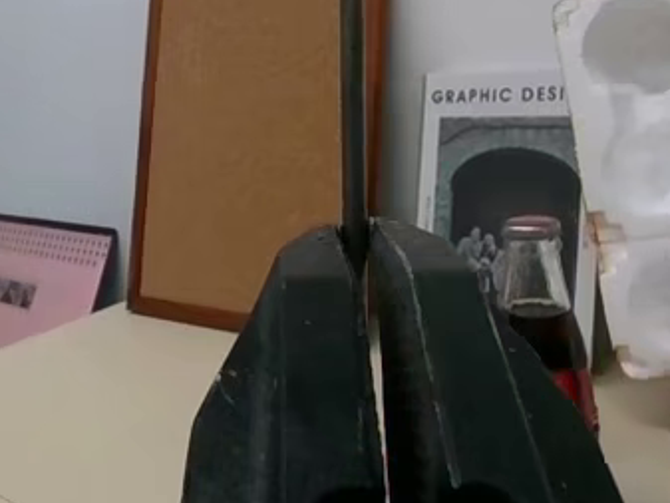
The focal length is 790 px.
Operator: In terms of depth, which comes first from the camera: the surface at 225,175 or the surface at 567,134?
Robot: The surface at 567,134
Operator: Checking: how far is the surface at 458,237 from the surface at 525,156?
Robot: 90 mm
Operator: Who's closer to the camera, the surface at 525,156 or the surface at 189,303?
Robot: The surface at 525,156
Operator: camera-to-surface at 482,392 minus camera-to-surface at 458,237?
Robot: -610 mm
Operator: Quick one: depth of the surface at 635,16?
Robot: 512 mm
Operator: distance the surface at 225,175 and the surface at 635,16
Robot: 419 mm
